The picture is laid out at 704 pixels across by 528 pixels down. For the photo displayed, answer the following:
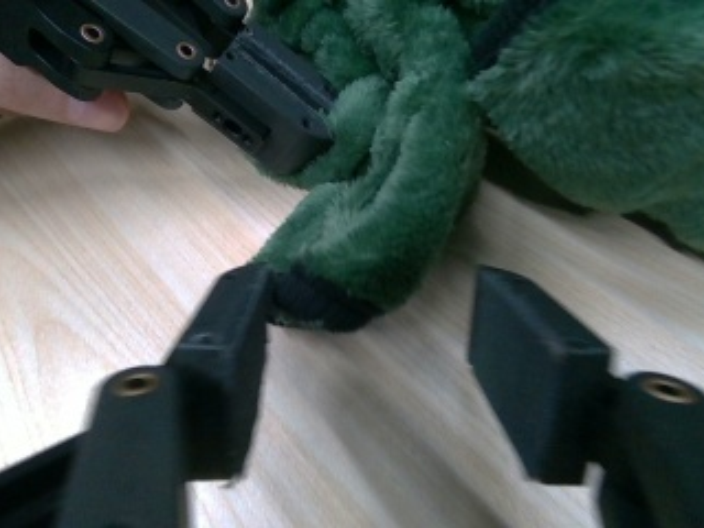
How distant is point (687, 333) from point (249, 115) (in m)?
0.12

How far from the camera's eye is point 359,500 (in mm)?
111

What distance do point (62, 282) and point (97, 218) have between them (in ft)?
0.09

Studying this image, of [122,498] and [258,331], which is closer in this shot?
[122,498]

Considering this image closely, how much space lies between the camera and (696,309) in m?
0.12

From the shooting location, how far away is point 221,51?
13.1 centimetres

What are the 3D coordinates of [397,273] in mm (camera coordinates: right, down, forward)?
(11, 2, 119)

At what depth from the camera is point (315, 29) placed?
0.14 metres

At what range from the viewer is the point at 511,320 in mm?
81

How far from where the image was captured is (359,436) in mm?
118

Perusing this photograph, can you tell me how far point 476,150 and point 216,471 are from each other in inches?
3.81

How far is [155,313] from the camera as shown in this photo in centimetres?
14.3

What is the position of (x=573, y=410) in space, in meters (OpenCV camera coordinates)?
(0.031, 0.021, 0.070)

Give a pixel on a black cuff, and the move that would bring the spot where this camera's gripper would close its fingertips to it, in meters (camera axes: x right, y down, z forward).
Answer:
(326, 304), offset (-0.008, 0.003, 0.001)

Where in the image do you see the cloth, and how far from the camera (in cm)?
(630, 100), 11.1 cm

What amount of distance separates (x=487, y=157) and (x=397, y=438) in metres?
0.09

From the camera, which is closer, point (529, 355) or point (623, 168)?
point (529, 355)

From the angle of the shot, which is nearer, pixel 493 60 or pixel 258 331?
pixel 258 331

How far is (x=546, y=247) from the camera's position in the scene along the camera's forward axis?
0.444 ft
